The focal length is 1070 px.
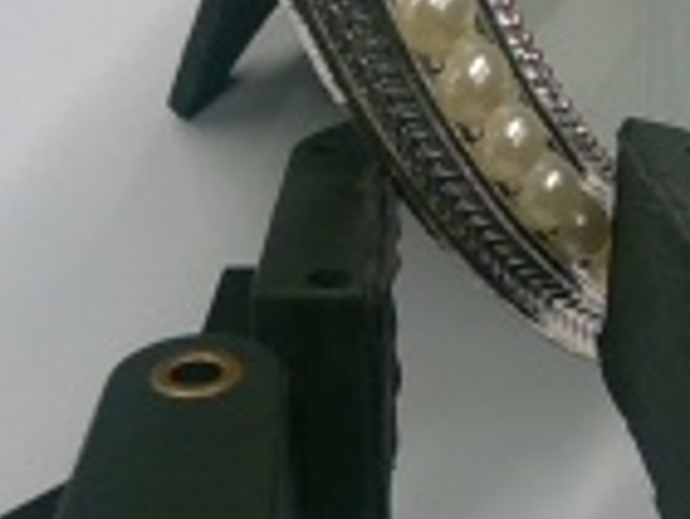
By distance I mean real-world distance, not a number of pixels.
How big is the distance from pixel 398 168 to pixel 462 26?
0.014 meters

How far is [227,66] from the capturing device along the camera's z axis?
7.57 inches

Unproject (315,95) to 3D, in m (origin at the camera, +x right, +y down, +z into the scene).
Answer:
(-0.005, -0.030, 0.196)

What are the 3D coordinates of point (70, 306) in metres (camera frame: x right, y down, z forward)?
(-0.044, 0.007, 0.176)

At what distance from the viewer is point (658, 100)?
0.396 feet

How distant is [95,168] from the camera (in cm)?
19.3

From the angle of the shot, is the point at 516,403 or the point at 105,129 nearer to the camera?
the point at 516,403

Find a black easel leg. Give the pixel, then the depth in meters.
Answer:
(212, 31), 0.182 meters

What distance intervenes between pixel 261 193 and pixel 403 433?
52mm

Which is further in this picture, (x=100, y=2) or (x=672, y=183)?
(x=100, y=2)

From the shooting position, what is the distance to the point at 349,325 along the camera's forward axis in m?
0.081

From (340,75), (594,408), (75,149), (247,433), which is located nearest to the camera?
(247,433)

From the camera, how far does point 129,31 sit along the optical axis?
0.212 m

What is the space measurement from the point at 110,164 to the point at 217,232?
0.087 ft

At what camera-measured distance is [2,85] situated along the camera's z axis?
0.683 ft

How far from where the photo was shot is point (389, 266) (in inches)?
3.52

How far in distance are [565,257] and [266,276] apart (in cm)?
3.3

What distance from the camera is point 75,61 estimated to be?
8.23 inches
